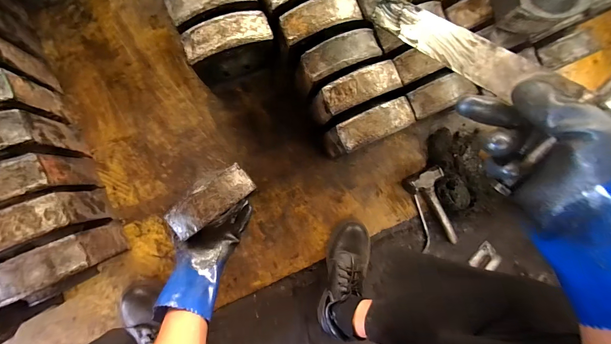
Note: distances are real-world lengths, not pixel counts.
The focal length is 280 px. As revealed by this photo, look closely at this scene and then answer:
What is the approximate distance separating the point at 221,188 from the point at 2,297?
0.372 meters

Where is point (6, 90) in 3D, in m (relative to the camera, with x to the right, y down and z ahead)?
(-0.498, -0.135, 0.458)

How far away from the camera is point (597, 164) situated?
189 millimetres

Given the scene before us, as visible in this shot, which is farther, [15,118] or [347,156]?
[347,156]

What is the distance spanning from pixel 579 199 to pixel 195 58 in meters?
0.540

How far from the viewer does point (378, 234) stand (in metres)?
0.725

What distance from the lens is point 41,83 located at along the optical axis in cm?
55.2

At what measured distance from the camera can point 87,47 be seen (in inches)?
24.94

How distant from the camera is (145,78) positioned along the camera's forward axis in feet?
2.139

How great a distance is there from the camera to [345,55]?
52.3cm

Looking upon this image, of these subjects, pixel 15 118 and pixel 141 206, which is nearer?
pixel 15 118

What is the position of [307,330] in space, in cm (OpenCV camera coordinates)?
(0.5, 39.8, 69.3)

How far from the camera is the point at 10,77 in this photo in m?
0.469

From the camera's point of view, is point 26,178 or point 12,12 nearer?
point 26,178

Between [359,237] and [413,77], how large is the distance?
0.379m

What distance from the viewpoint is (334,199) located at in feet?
2.327

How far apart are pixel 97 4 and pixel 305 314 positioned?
0.888 m

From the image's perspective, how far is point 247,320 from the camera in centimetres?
66.7

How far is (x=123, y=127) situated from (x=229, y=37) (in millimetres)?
350

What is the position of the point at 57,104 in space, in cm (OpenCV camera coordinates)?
(-51.2, -14.0, 56.9)

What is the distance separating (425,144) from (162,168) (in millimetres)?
675
